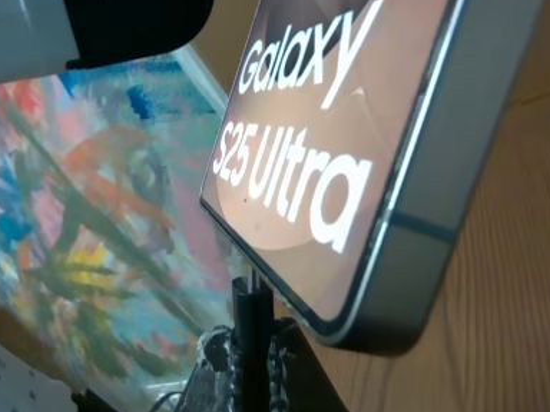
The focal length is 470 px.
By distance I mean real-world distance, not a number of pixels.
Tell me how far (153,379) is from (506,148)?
120.8cm

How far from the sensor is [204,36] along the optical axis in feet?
2.298

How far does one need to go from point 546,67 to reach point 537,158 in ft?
0.492

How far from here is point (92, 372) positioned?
4.888ft

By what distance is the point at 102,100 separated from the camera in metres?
0.839

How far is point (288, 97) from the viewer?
0.073m

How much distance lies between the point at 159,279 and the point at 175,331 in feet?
0.609

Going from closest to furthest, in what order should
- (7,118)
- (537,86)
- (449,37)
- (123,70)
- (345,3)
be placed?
(449,37), (345,3), (537,86), (123,70), (7,118)

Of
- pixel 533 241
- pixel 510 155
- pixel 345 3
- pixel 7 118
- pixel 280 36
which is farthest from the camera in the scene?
pixel 7 118

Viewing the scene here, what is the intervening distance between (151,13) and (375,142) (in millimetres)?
178

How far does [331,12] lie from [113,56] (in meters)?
0.157

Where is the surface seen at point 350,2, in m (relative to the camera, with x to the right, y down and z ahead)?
(0.010, -0.027, 0.062)

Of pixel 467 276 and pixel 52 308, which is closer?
pixel 467 276

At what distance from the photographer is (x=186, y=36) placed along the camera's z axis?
0.201 m

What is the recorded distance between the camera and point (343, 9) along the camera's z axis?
0.064 meters

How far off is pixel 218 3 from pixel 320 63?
0.666 meters

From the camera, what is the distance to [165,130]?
844 millimetres

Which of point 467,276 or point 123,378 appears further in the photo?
point 123,378

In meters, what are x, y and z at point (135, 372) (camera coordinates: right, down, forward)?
(-0.429, 0.510, 1.409)

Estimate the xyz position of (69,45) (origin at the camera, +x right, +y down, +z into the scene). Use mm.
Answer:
(-89, -70, 193)

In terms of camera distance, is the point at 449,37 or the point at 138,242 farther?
the point at 138,242

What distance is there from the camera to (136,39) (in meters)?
0.196

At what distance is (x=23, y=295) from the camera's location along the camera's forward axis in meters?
1.340
